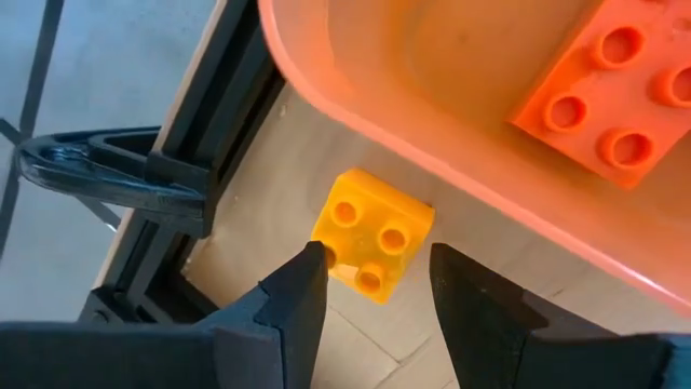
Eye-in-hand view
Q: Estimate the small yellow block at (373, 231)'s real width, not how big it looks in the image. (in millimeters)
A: 30mm
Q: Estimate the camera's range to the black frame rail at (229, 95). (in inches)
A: 4in
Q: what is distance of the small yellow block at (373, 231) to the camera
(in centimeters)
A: 10cm
